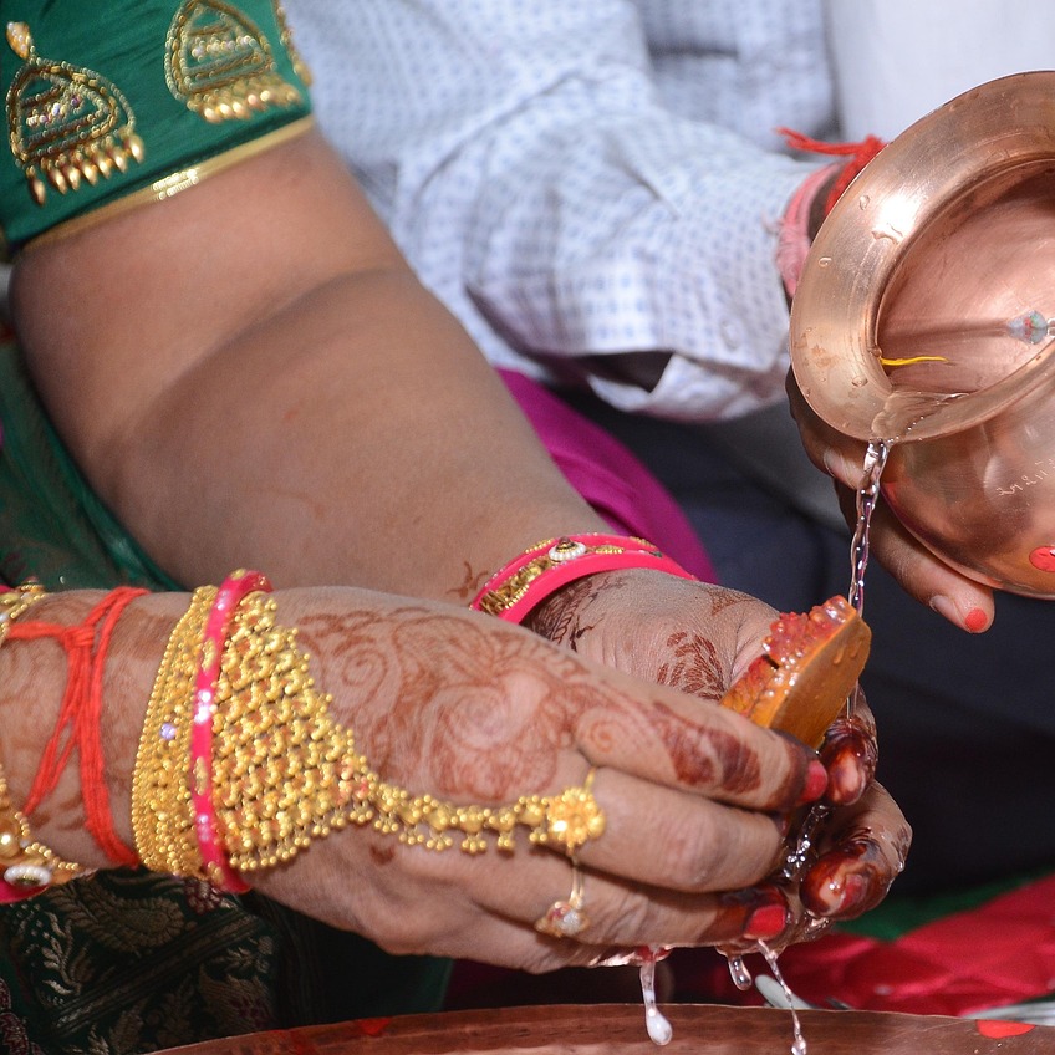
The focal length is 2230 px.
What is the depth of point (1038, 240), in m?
0.590
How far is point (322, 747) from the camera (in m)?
0.505
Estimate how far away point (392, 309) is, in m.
0.733
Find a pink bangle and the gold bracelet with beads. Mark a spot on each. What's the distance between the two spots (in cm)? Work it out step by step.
Pink bangle: at (208, 732), depth ~ 51.6 cm
Gold bracelet with beads: at (329, 771), depth ~ 50.3 cm
Difference across the image ~ 3.2 cm
Depth difference = 51.6 - 50.3 = 1.3 cm
Total distance = sqrt(difference across the image**2 + depth difference**2) = sqrt(3.2**2 + 1.3**2) = 3.5 cm
